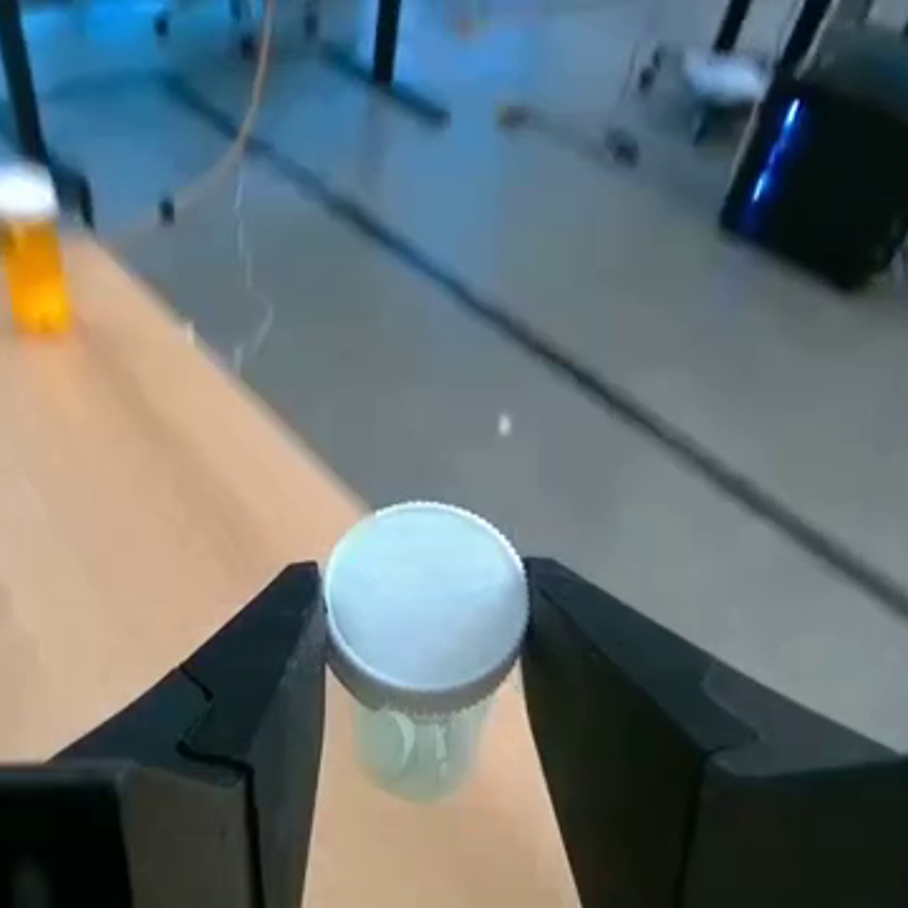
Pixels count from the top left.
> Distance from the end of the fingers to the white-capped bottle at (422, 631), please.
0.5 inches
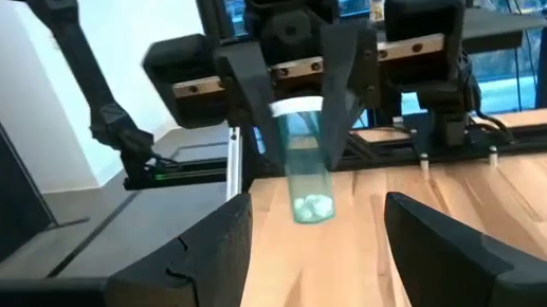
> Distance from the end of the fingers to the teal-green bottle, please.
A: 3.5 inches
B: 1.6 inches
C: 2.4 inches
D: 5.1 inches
B
